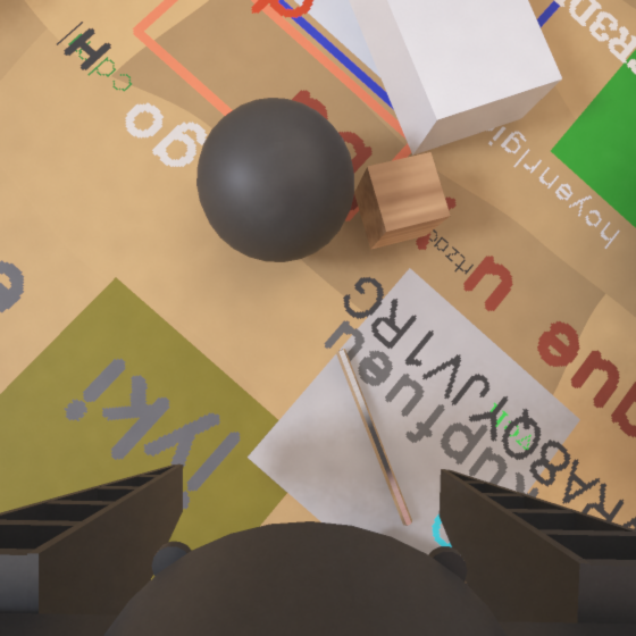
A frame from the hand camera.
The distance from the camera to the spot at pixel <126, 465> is 0.144m.
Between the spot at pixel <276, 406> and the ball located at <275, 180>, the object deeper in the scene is the spot at pixel <276, 406>.
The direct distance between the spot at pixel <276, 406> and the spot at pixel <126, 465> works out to 0.053m.
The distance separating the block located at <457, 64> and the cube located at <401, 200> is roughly 0.051m.
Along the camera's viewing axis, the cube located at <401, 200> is 0.140m out.
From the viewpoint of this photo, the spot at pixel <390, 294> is 0.160m away.
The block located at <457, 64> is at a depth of 0.145m.
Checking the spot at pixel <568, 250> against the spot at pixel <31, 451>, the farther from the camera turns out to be the spot at pixel <568, 250>.
